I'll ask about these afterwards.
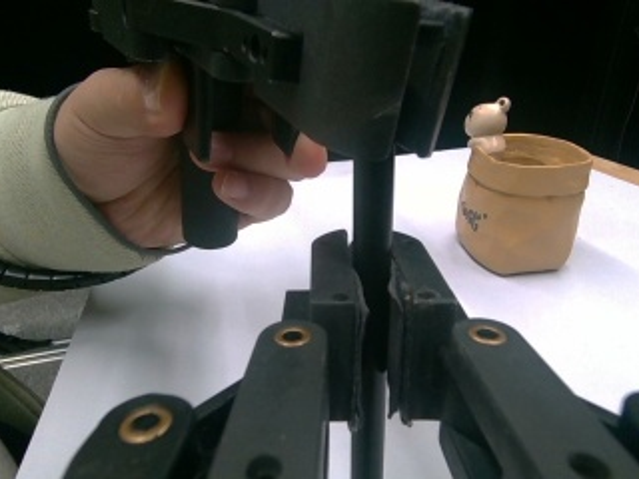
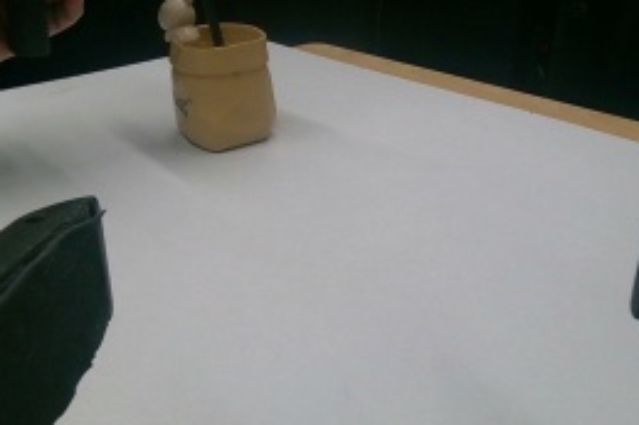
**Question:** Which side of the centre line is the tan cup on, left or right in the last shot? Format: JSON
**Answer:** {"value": "left"}

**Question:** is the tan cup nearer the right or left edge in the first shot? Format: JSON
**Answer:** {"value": "right"}

